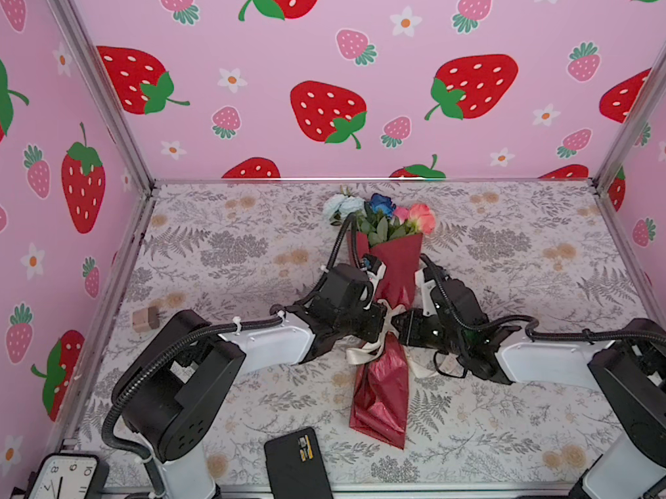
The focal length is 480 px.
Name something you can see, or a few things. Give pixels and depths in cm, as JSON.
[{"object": "black framed analog clock", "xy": [61, 490], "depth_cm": 76.3}, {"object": "aluminium corner post", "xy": [606, 173], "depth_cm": 124.2}, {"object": "small brown ribbon spool", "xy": [151, 314], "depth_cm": 98.8}]
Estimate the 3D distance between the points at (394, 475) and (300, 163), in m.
0.76
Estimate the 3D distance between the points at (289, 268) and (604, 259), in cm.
71.7
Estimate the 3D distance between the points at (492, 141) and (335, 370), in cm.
67.7
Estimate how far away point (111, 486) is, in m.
0.80
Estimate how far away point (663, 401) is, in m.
0.47
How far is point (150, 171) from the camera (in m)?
1.26
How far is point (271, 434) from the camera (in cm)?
84.6
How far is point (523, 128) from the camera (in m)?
1.17
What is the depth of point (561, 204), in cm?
120.5
